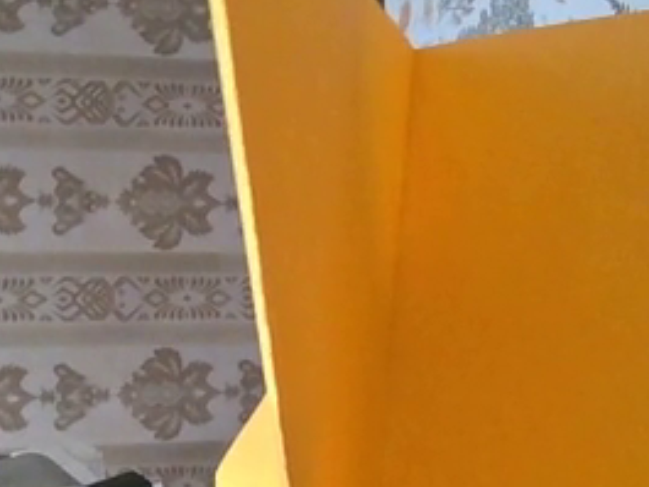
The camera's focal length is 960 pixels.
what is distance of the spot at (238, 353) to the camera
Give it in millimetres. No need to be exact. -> 719 mm
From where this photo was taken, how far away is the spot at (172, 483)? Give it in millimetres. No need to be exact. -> 707 mm
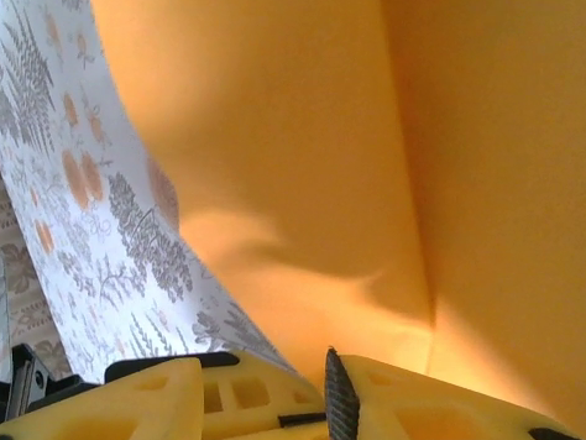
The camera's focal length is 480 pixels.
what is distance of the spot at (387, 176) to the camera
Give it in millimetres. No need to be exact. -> 97 mm
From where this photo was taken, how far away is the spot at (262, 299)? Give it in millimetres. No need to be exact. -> 111 mm
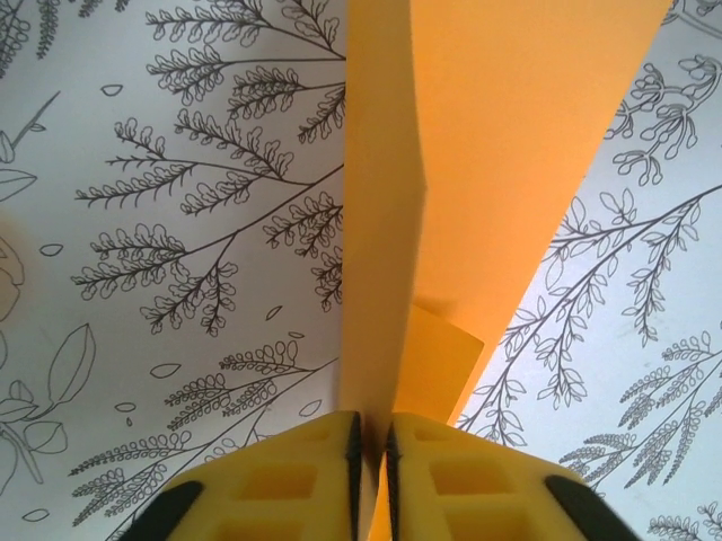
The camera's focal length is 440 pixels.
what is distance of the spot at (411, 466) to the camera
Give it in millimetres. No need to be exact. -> 67 mm
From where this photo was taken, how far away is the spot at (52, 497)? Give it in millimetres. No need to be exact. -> 106 mm
